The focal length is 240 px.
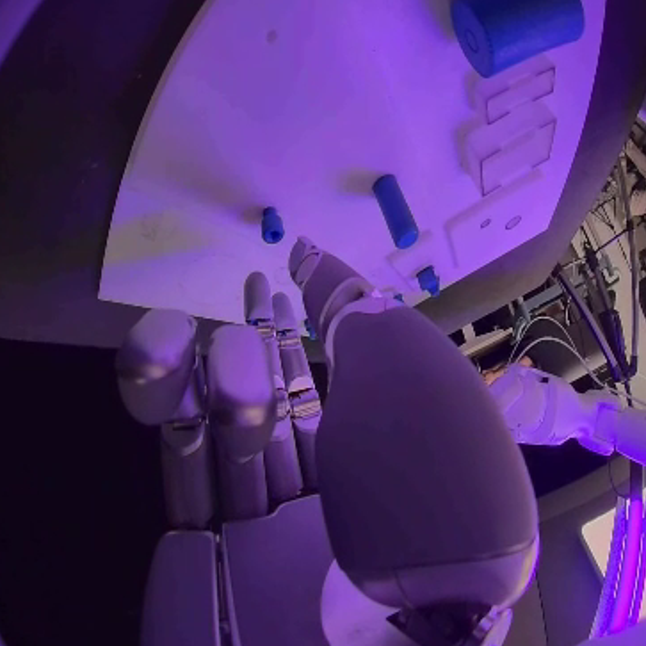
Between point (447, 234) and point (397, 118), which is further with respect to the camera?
point (447, 234)

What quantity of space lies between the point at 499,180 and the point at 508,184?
5.2 cm

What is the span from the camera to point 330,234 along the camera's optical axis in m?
0.190

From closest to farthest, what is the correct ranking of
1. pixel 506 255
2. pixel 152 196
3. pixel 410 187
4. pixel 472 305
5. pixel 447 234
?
pixel 152 196 → pixel 410 187 → pixel 447 234 → pixel 506 255 → pixel 472 305

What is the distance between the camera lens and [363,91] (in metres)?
0.102

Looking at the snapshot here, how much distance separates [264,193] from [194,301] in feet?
0.381

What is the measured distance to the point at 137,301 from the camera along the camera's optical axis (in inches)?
6.93

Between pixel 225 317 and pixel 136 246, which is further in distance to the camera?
pixel 225 317

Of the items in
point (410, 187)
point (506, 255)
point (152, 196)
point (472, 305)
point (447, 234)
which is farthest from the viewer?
point (472, 305)

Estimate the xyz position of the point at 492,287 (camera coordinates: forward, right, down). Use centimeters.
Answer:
(43.0, 35.8, -6.9)

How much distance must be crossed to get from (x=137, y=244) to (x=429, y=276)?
0.284 meters

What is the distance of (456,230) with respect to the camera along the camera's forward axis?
22.0 cm

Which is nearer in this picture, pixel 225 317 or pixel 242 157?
pixel 242 157

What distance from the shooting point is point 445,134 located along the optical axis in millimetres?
130

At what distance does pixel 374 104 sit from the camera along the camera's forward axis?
109 mm

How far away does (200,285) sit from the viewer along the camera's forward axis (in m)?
0.194

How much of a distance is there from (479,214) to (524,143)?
8.5cm

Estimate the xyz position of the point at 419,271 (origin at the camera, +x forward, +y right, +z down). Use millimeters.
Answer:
(276, 116, -52)

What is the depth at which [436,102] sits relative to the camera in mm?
110

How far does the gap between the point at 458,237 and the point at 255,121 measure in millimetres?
221

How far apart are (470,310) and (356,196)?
0.502m

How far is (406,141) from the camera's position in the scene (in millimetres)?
132

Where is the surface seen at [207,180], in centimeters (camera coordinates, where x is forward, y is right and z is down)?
(12.2, -6.7, -6.6)
